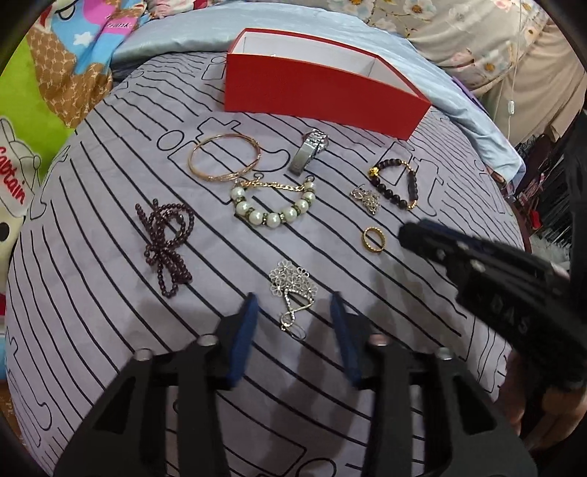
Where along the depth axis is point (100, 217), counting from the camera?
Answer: about 120 mm
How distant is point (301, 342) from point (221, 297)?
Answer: about 52 mm
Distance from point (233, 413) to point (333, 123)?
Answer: about 267 mm
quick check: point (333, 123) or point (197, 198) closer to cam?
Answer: point (197, 198)
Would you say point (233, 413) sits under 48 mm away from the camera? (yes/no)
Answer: no
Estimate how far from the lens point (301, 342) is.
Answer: about 119 mm
